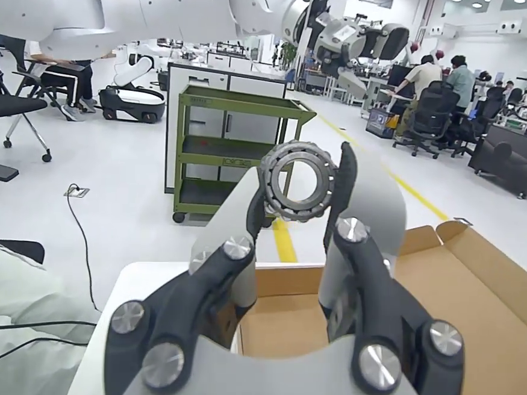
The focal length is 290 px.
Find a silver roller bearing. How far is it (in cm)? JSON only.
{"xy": [284, 154], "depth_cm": 12.6}
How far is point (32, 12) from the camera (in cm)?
34.3
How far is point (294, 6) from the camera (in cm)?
42.2
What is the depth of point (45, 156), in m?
2.027
